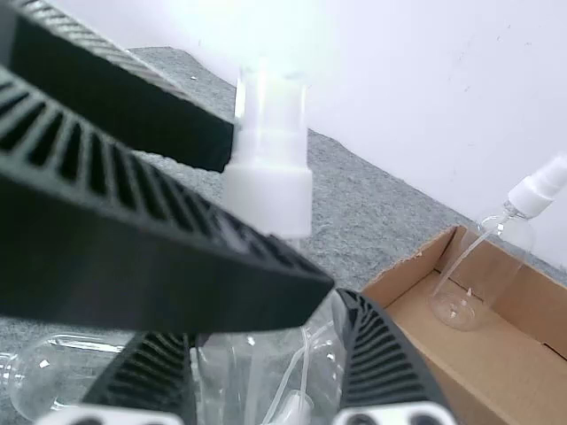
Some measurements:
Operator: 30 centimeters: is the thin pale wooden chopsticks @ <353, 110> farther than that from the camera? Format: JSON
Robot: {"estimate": null}
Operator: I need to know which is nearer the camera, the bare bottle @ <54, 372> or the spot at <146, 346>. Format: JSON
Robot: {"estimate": "spot at <146, 346>"}
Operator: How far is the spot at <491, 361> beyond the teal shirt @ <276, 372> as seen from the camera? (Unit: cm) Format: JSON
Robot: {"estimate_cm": null}
